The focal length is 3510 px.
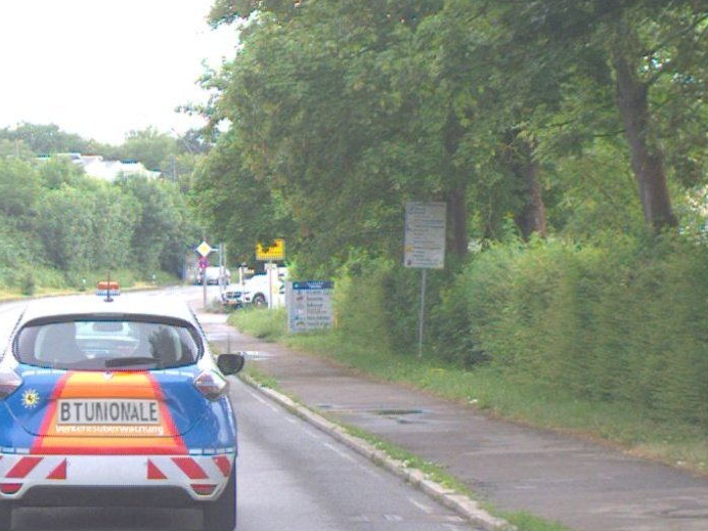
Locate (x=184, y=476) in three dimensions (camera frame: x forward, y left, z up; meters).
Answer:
(21.72, 1.05, -1.30)

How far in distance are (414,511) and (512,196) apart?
44241 mm

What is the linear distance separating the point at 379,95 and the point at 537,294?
379 inches

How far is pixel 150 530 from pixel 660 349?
20.7 meters

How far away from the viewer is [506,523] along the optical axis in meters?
23.8

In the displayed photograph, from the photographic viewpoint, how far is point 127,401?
71.4 ft

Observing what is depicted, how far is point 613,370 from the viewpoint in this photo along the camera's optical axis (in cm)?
4569

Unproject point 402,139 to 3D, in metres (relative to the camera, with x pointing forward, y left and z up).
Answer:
(66.23, -0.91, 2.36)

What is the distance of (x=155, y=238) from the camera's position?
2179 centimetres

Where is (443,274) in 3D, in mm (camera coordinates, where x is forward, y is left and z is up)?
(70706, -1805, -193)

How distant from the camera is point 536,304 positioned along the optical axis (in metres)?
54.8

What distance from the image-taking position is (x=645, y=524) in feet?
73.4

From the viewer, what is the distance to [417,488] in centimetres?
2779

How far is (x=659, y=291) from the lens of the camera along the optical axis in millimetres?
42256

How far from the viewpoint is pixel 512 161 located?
5953 centimetres
